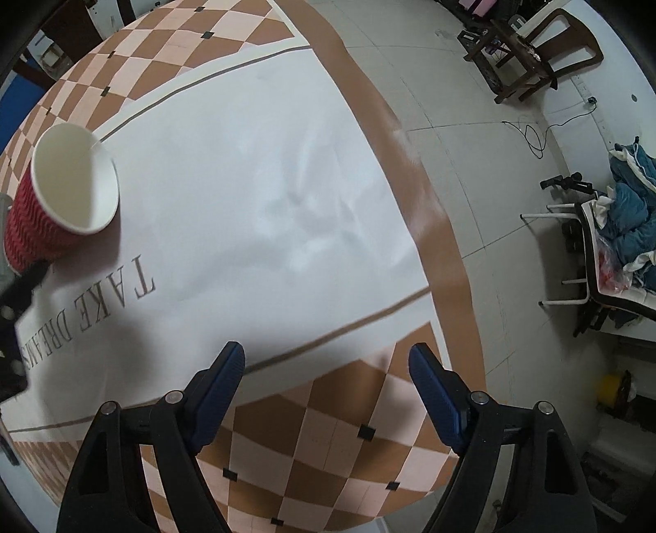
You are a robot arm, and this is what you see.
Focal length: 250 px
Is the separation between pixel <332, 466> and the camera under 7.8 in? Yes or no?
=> Yes
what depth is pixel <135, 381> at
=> ~4.7 in
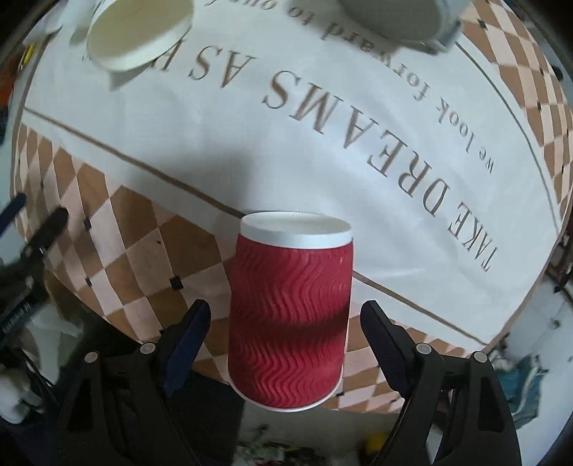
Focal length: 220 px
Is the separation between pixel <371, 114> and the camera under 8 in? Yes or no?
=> Yes
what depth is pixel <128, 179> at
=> ~4.5 in
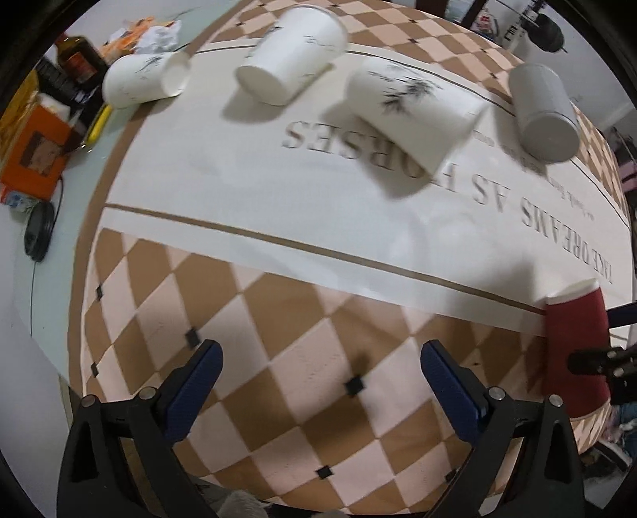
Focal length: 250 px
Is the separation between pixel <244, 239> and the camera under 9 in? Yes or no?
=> Yes
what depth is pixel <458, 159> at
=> ~6.5 in
